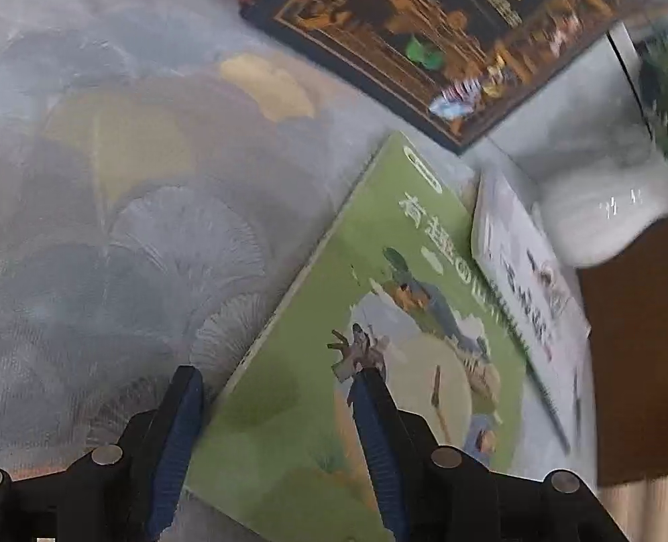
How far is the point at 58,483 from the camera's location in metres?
0.060

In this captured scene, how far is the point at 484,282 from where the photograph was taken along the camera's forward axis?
0.246 m

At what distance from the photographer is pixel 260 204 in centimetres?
16.0

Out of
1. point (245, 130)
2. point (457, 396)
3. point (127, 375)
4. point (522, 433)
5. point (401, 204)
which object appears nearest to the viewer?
point (127, 375)

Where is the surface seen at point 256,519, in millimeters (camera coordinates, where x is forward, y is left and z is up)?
(111, 22, -78)

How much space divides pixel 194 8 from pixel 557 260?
385mm

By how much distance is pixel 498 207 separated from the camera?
0.311 metres

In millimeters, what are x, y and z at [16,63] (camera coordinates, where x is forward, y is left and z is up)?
(106, 116, 80)

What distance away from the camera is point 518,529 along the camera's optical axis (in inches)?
2.51

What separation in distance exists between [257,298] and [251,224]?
0.030m

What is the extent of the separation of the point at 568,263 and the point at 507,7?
273 mm

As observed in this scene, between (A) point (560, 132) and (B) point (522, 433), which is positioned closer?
(B) point (522, 433)

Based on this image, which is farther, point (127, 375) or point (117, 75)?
point (117, 75)

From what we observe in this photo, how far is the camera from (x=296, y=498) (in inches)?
4.76

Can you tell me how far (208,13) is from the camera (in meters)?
0.183

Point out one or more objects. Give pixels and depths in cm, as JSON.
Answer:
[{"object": "green book", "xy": [349, 360], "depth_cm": 15.4}]

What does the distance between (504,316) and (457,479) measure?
0.196 meters

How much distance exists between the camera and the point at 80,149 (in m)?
0.116
